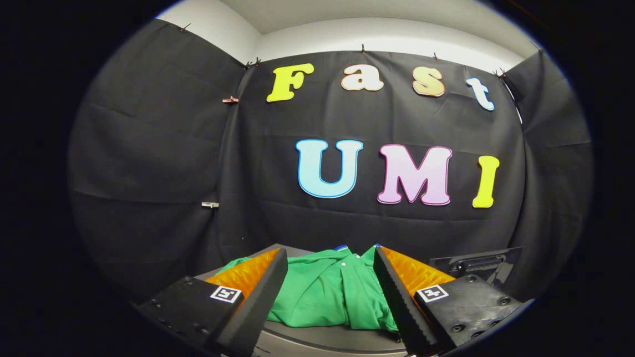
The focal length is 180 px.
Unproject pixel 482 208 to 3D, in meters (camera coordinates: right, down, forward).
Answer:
(0.845, 0.183, 0.633)

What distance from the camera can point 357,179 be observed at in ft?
2.75

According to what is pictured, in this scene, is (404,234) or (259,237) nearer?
(404,234)

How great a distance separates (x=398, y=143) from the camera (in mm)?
786

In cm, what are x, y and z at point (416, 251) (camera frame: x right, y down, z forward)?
(48.4, 42.0, 73.6)

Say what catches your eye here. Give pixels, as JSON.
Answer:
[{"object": "washing machine", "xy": [334, 342]}, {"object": "green shirt", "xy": [328, 295]}, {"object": "lid", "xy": [481, 264]}]

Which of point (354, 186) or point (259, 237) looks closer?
point (354, 186)

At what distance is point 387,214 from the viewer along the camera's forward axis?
2.601ft

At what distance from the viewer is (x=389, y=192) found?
79.5 centimetres

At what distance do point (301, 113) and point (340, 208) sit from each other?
610 mm

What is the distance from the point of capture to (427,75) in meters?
0.73

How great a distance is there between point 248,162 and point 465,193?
1192mm

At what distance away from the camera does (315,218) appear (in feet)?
2.93

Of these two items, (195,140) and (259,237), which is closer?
(195,140)

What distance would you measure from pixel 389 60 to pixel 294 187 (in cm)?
101.4

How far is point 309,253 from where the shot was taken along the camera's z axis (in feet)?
1.47

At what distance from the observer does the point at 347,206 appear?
2.786 feet

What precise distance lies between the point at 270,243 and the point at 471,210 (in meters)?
1.11
